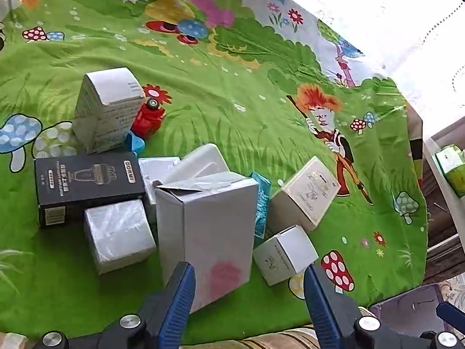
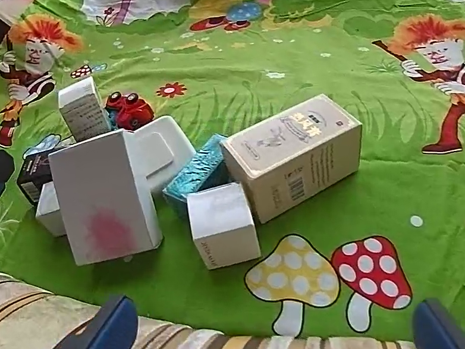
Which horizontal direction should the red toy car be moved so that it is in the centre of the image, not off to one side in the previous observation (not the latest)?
Right
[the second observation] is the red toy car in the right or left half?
Left
